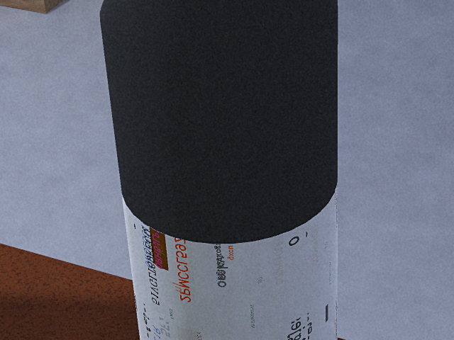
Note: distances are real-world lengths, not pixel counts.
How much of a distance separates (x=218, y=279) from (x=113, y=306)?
0.211 metres

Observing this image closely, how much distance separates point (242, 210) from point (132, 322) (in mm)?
224

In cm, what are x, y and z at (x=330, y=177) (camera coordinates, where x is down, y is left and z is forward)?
(0.3, -4.0, 45.3)

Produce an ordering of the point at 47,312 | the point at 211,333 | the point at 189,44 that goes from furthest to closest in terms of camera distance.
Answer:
the point at 47,312 → the point at 211,333 → the point at 189,44

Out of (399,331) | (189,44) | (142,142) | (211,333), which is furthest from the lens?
(399,331)

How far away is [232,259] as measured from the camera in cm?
44.3

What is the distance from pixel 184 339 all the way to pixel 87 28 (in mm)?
1877

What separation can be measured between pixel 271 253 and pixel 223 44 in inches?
3.60

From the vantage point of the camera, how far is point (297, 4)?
15.87 inches

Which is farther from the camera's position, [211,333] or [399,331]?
[399,331]

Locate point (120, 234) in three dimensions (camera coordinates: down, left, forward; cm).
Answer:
(9.7, 15.8, 174.4)

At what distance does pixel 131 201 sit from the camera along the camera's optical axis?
1.490 ft

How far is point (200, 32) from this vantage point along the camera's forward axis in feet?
1.293

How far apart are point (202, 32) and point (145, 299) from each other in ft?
0.439

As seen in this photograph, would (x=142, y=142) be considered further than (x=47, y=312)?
No

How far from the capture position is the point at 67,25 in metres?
2.315

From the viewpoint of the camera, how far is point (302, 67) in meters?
0.408

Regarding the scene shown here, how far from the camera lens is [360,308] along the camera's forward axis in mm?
1582

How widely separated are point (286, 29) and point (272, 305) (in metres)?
0.118

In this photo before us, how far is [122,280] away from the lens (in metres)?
0.666

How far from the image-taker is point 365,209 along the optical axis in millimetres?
1765

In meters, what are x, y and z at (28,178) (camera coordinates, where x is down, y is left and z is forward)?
(0.013, 0.319, 1.881)
